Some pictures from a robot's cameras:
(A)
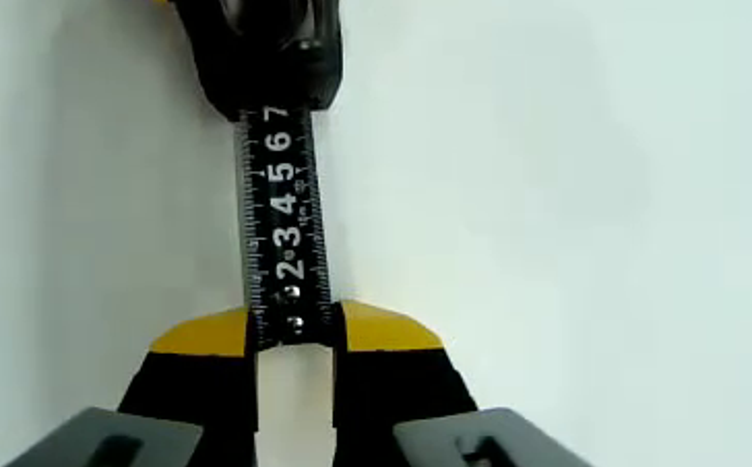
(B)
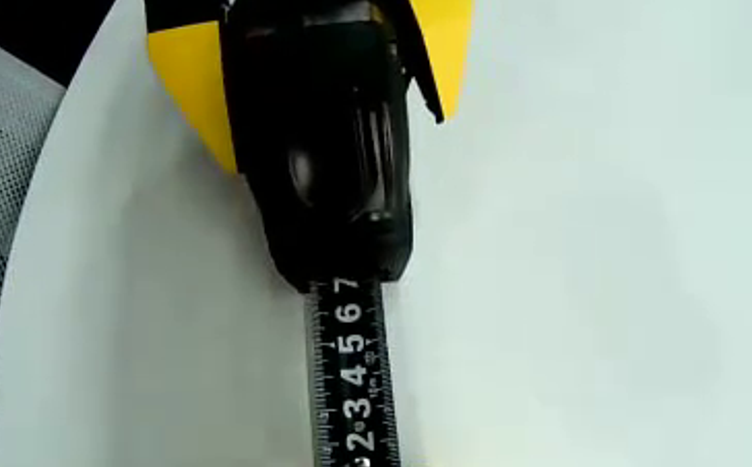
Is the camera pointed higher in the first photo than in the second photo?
no

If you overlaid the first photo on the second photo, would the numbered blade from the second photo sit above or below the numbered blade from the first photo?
below

